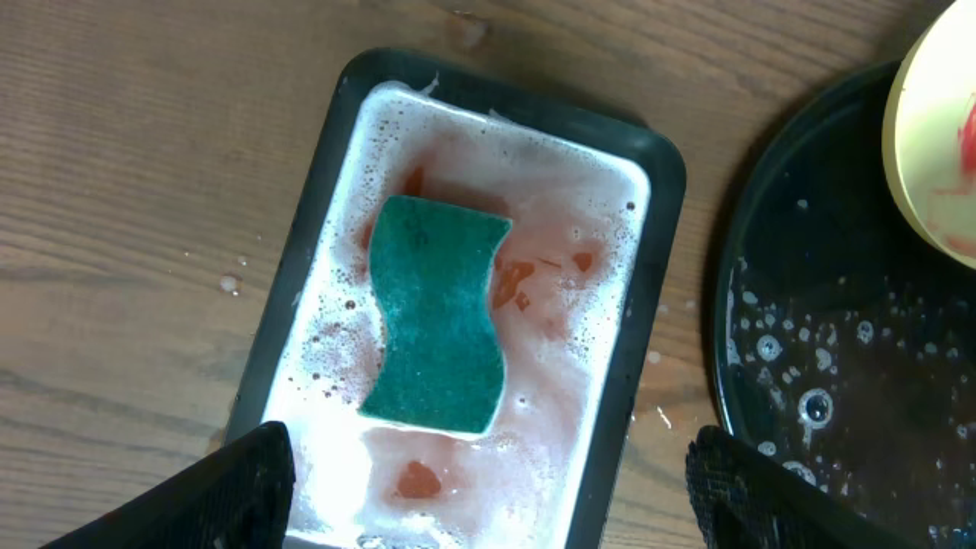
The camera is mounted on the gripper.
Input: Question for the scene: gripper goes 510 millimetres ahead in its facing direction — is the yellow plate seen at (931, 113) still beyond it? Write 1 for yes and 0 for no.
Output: 0
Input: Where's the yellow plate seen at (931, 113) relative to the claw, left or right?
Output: right
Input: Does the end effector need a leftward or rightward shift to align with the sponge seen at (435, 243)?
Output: left
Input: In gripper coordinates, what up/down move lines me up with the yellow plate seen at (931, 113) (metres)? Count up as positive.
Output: 0.029
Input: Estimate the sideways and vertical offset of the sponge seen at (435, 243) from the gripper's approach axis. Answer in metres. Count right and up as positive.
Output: -0.030, -0.032
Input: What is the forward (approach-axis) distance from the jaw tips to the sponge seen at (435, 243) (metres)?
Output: 0.182
